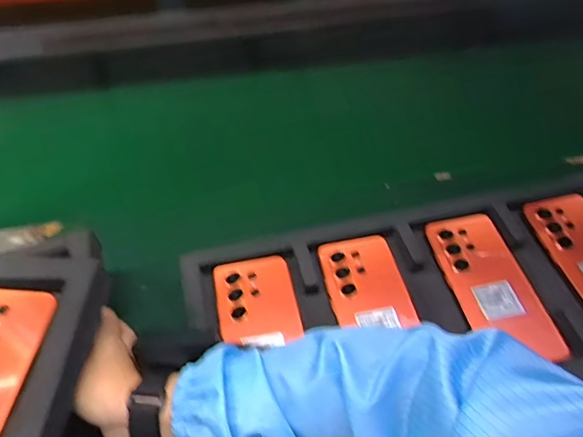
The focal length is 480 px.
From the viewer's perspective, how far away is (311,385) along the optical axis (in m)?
0.325

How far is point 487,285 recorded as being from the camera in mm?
502

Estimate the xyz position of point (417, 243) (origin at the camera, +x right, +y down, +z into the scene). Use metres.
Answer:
(0.136, 0.028, 0.529)

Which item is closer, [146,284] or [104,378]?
[104,378]

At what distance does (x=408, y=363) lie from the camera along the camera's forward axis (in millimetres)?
315

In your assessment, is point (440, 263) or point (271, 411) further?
point (440, 263)

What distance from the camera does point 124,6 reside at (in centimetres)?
113.3

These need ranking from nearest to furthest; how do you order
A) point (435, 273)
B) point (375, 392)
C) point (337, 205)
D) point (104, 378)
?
1. point (375, 392)
2. point (104, 378)
3. point (435, 273)
4. point (337, 205)

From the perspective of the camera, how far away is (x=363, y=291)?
1.633ft

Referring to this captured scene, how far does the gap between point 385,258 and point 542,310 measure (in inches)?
6.27

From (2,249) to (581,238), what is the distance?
2.221 ft

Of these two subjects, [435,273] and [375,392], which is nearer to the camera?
[375,392]

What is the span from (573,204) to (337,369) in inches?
15.56

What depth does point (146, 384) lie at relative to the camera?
13.62 inches

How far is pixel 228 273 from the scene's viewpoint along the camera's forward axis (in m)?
0.502

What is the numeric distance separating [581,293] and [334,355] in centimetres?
32.2

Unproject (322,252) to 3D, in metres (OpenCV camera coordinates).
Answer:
(0.033, 0.037, 0.524)

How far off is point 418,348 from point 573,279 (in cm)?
29.4

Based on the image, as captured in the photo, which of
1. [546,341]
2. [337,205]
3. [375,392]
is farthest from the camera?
[337,205]

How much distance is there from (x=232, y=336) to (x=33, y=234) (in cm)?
31.4

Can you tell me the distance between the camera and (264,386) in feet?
1.095

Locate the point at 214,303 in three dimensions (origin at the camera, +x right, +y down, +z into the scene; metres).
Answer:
(-0.078, 0.087, 0.487)

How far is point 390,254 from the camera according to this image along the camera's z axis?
52.4 cm
